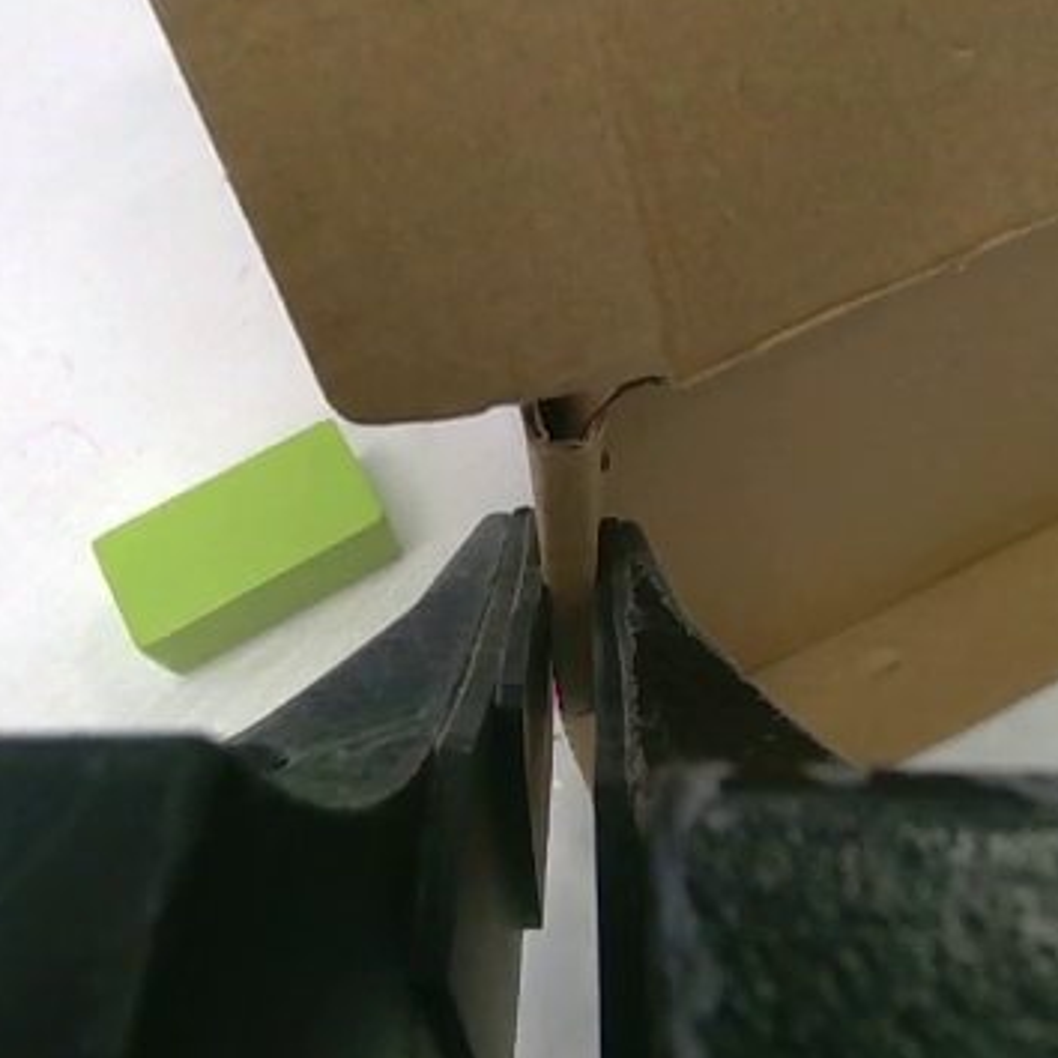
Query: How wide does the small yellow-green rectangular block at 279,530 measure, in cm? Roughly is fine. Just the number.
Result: 3
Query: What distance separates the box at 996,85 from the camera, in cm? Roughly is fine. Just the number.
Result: 10
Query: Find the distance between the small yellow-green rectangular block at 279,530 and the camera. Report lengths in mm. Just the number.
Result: 218
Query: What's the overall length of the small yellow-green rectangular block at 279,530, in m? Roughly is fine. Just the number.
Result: 0.05
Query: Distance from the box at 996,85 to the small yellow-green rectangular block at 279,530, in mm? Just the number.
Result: 160
